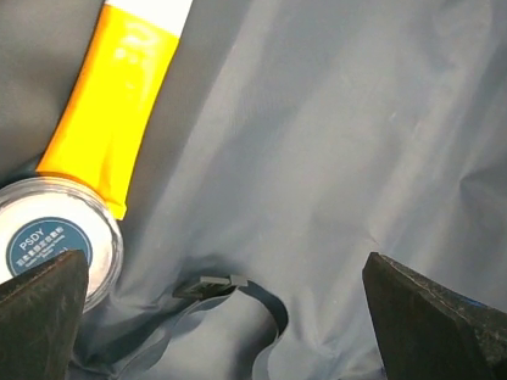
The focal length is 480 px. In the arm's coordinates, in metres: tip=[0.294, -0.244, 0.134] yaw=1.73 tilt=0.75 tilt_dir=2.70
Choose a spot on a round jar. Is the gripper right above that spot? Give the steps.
Round jar: at (38, 218)
Going straight down, the gripper lands at: (135, 196)
Offset right in the image ≈ -0.046 m
Offset up in the image ≈ -0.001 m
Image right, in the arm's axes = (cos(yaw), sin(yaw)) = (cos(1.73), sin(1.73)) = (-0.159, 0.987)
Image up, in the arm's axes = (-sin(yaw), cos(yaw)) = (-0.987, -0.159)
Move = offset right × image right + offset up × image up = -0.046 × (-0.159, 0.987) + (-0.001) × (-0.987, -0.159) = (0.008, -0.045) m
Target = tip + move = (0.294, -0.244) + (0.008, -0.045) = (0.302, -0.289) m
Length of the move = √(0.008² + (-0.045)²) = 0.046 m
Lined up (within 0.02 m)? 0.046 ≥ 0.02, so no
